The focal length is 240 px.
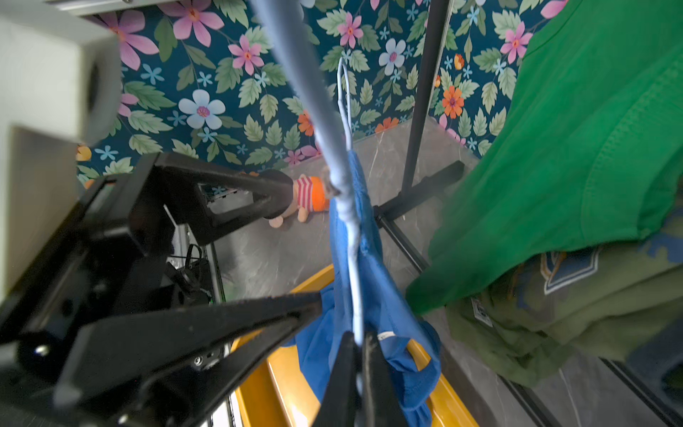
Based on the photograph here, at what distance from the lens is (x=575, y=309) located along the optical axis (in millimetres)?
190

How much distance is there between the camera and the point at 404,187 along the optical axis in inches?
20.86

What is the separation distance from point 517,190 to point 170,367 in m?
0.21

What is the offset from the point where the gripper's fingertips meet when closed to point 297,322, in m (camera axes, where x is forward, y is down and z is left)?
(0.018, 0.000, 0.027)

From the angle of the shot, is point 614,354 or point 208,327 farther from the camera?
point 614,354

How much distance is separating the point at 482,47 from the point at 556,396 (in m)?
0.67

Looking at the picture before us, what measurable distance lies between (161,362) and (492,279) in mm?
246

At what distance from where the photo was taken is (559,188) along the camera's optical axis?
0.14 m

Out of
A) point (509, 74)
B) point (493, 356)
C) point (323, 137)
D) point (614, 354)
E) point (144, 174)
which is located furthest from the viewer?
point (509, 74)

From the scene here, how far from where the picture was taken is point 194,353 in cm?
8.2

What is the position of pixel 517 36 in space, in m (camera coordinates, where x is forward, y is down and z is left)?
(0.501, -0.336, -0.344)

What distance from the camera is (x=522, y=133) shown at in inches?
9.07

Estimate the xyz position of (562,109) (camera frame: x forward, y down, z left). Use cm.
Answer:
(19.1, -7.3, -16.7)

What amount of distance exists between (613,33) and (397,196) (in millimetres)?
422

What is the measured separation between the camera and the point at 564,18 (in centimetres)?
25.3

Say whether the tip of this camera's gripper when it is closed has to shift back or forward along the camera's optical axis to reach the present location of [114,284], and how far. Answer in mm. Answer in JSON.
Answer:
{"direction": "forward", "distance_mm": 18}

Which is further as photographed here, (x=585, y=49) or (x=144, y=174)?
(x=585, y=49)

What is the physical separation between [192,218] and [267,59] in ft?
1.62

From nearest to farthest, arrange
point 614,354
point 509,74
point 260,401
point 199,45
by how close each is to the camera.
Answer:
1. point 614,354
2. point 260,401
3. point 199,45
4. point 509,74

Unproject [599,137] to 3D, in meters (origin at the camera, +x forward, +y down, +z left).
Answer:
(0.118, -0.033, -0.122)

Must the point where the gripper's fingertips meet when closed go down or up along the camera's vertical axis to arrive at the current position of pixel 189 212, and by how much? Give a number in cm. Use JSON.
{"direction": "up", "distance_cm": 4.8}

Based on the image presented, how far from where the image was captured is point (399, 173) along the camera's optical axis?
669mm

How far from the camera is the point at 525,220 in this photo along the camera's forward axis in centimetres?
17.4

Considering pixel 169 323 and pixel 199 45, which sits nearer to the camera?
pixel 169 323

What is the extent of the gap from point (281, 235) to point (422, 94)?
408mm

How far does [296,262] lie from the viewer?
525 millimetres

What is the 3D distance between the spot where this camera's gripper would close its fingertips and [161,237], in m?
0.13
